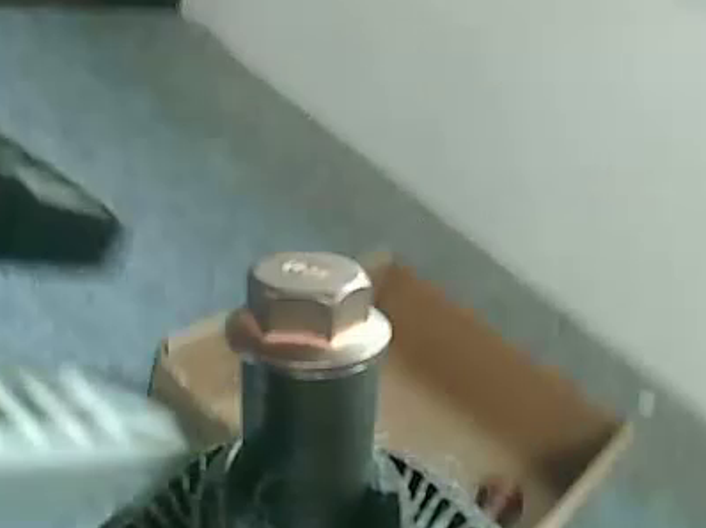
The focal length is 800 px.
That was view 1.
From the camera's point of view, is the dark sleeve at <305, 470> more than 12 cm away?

no

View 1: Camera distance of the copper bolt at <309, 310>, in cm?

8.3 cm

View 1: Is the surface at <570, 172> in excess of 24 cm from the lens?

yes

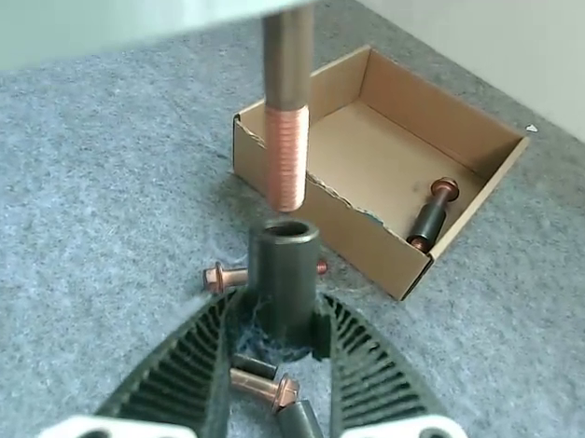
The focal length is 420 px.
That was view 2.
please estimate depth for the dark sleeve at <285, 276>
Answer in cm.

9.8 cm

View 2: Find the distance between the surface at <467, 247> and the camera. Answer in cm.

29.2 cm

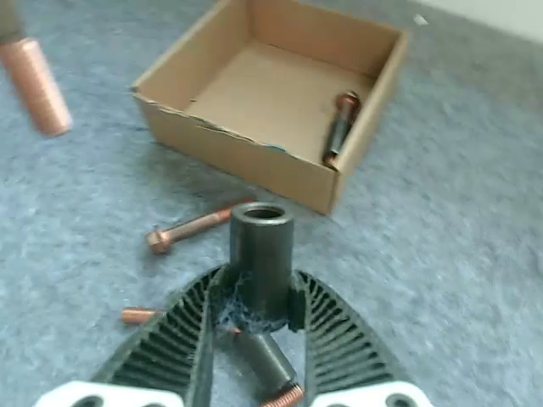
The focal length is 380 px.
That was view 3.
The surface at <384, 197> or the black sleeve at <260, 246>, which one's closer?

the black sleeve at <260, 246>

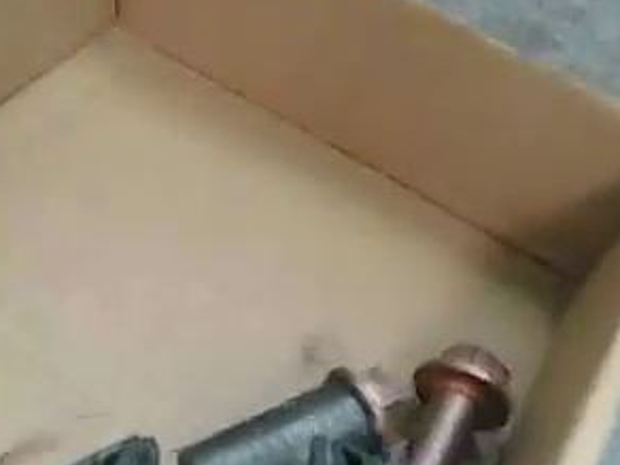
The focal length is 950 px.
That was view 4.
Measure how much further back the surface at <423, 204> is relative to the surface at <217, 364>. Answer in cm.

3.8 cm

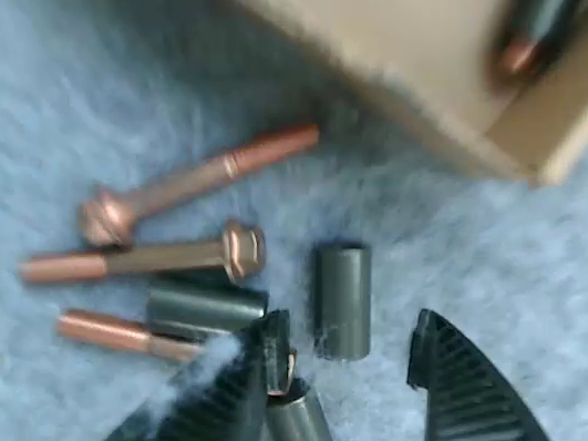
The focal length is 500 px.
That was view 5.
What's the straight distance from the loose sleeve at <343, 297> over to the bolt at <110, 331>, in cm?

7.2 cm

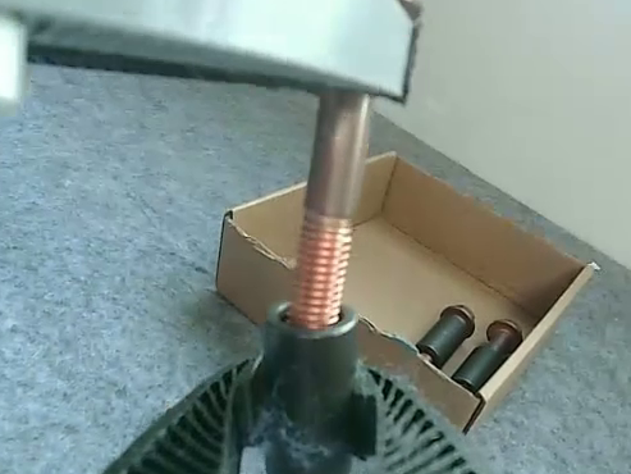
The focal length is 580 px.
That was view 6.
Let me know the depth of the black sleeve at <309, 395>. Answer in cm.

10.3 cm

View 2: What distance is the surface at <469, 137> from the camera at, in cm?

32.6 cm

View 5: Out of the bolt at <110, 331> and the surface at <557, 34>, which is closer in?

the surface at <557, 34>

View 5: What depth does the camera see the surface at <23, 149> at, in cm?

15.9 cm

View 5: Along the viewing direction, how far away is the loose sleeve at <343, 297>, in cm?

14.5 cm

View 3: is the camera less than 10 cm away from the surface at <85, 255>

no

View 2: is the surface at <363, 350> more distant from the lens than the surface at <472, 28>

no

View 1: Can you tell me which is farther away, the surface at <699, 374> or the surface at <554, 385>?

the surface at <699, 374>

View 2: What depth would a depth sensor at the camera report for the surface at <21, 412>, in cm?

19.4 cm

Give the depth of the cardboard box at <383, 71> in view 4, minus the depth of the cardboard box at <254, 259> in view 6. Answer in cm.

-6.0 cm

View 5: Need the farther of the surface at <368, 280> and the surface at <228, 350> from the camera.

the surface at <368, 280>

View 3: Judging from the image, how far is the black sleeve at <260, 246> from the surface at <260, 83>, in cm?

25.9 cm

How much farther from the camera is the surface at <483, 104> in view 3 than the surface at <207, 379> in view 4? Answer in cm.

12.5 cm

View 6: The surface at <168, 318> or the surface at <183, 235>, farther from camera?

the surface at <183, 235>

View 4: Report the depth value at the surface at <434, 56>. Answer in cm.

21.0 cm

